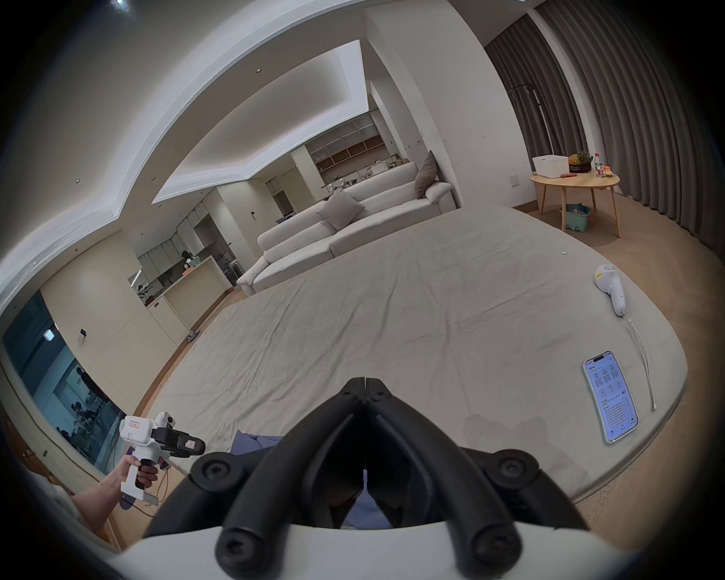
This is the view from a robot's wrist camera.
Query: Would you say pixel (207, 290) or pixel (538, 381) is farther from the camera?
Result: Looks like pixel (207, 290).
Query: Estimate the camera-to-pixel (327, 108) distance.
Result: Pixel (327, 108) sits about 3.66 meters away.
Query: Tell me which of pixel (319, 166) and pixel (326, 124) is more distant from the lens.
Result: Probably pixel (319, 166).
